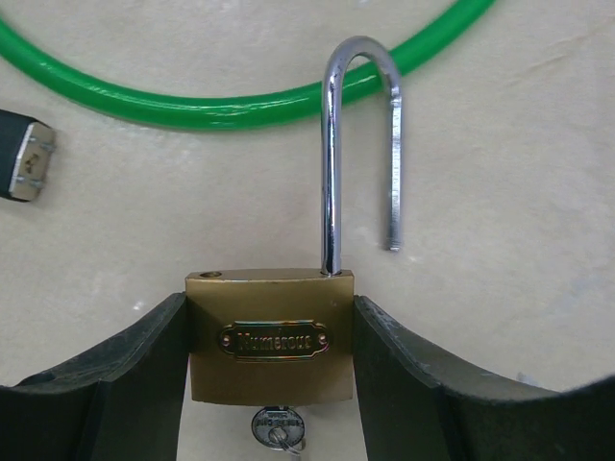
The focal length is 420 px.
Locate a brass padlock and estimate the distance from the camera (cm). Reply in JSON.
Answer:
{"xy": [271, 335], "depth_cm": 13.7}

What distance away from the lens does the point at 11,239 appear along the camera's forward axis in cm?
17.0

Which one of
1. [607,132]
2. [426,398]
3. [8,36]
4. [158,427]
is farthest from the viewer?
[607,132]

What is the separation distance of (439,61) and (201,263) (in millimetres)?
131

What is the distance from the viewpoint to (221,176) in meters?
0.17

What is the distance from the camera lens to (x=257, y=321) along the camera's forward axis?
0.450 feet

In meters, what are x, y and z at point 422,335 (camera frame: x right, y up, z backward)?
(0.049, -0.045, -0.182)

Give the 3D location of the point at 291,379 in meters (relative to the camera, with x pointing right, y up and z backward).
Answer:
(-0.005, -0.050, -0.139)

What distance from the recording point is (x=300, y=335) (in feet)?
0.45

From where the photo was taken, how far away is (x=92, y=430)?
0.06m

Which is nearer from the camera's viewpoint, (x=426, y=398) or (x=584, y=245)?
(x=426, y=398)

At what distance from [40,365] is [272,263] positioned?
0.363 ft

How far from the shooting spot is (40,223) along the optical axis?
170 millimetres

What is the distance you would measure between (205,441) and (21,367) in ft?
0.28

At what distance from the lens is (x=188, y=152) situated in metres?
0.17

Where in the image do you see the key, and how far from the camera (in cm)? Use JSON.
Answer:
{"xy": [277, 433], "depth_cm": 15.5}

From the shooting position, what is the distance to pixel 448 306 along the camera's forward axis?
0.18 meters

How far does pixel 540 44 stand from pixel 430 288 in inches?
4.41

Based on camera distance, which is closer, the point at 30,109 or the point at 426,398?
the point at 426,398

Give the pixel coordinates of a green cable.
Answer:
(200, 113)
